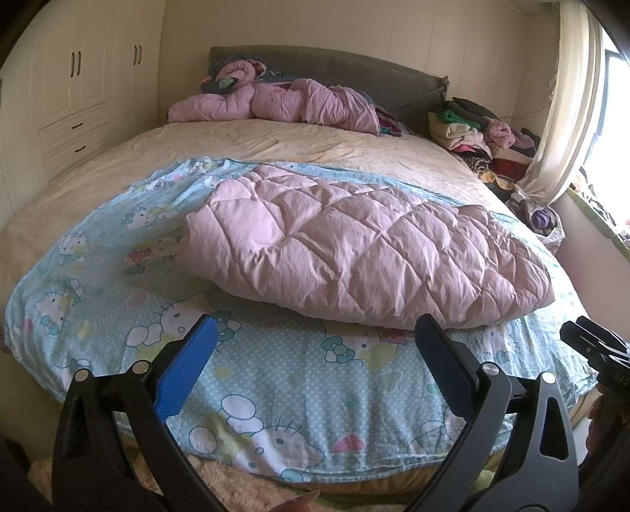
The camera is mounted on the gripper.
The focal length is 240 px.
From the camera, how far is the crumpled pink garment @ <282, 106>? Answer in inches.

It's about 49.5 inches away.

What depth would a depth sensor at the camera report for the light blue cartoon-cat sheet @ <276, 370>? Answer in inches.

9.1 inches from the camera.

Of the point at <362, 436> and the grey headboard @ <373, 78>, is the latter farther from the camera? True or false?

true

Which object, the pink quilted duvet @ <362, 251> or the point at <152, 91>, has more distance to the camera?

My answer is the point at <152, 91>.

Give an estimate of the distance between the pink quilted duvet @ <362, 251> and the crumpled pink garment @ <282, 106>. Answer in inches.

Somewhere around 53.2 inches.

Find the distance between the light blue cartoon-cat sheet @ <276, 370> and the grey headboard @ <373, 78>. Answer in inches.

About 85.2 inches apart.

Q: distance between the point at <424, 286> and the point at <362, 436>? Answer in inches.

The distance is about 6.8 inches.

